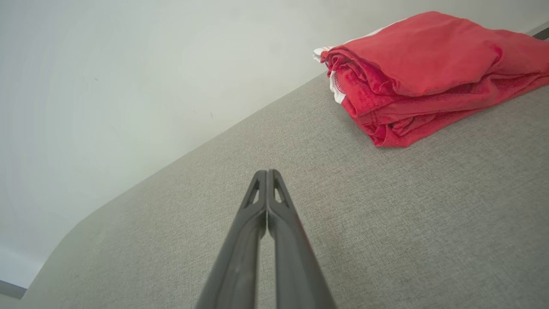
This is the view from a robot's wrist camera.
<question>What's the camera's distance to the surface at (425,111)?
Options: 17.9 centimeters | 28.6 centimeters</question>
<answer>17.9 centimeters</answer>
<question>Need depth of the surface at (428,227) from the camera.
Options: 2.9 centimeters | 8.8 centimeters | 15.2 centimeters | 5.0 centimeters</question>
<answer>15.2 centimeters</answer>
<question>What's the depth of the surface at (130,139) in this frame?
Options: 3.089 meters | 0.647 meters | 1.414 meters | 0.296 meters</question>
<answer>0.647 meters</answer>
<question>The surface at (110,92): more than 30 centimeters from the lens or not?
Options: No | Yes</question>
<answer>Yes</answer>
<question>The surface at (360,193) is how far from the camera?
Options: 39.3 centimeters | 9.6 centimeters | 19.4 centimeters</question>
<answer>19.4 centimeters</answer>
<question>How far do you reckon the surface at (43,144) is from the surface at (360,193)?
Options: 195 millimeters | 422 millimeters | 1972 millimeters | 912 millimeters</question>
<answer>912 millimeters</answer>
